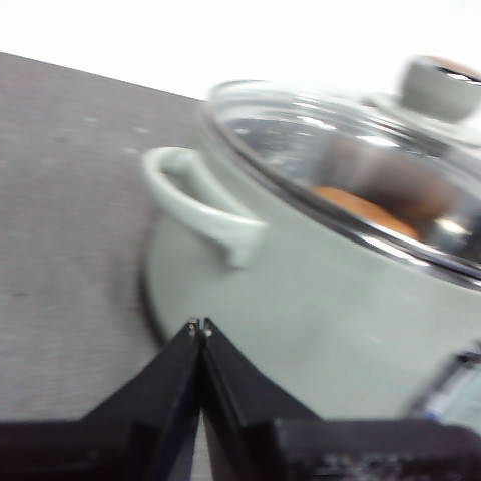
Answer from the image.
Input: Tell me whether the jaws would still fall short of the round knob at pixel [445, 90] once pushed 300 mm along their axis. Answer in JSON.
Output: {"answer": false}
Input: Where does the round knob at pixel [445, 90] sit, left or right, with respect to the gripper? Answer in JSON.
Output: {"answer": "right"}
